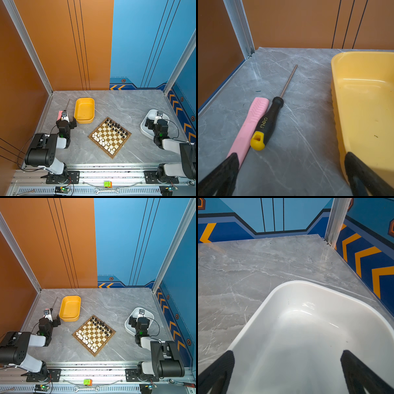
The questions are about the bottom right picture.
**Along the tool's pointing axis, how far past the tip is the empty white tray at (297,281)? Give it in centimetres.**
10.3 centimetres

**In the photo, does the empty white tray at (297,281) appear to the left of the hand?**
no

